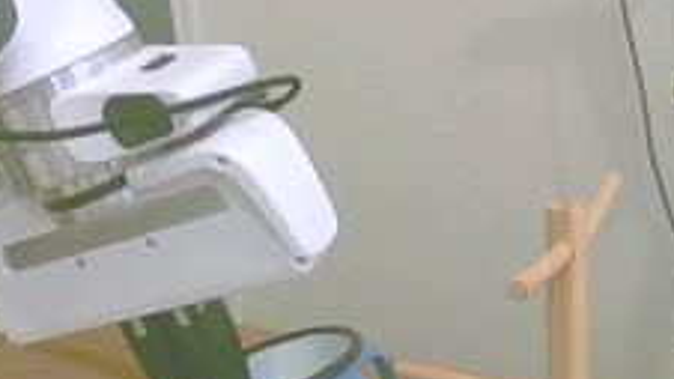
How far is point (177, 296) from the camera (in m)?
0.55
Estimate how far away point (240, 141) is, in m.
0.50
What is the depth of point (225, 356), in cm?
57.2
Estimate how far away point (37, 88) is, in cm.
51.2
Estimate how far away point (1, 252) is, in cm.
59.3
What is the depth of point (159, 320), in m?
0.57
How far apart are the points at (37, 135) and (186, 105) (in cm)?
7.3
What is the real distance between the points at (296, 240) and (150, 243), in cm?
7.7
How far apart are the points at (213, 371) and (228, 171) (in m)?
0.11
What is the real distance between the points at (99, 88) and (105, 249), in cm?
8.8
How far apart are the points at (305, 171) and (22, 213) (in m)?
0.15
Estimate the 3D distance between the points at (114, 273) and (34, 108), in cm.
9.4
